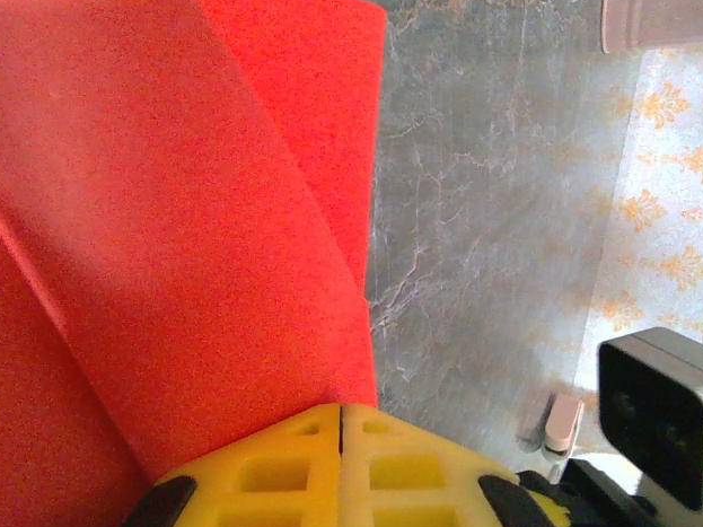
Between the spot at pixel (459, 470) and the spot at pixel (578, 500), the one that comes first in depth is the spot at pixel (459, 470).
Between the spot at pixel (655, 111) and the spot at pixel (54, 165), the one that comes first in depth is the spot at pixel (54, 165).
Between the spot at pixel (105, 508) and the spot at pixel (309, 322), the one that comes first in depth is the spot at pixel (105, 508).
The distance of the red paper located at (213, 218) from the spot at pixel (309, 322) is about 3 cm.
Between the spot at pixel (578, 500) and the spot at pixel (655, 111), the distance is 62 cm.
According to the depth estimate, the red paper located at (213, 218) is 6 cm from the camera.
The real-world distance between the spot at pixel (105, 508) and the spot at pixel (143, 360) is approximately 2 cm.
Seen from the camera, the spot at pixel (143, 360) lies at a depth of 6 cm.
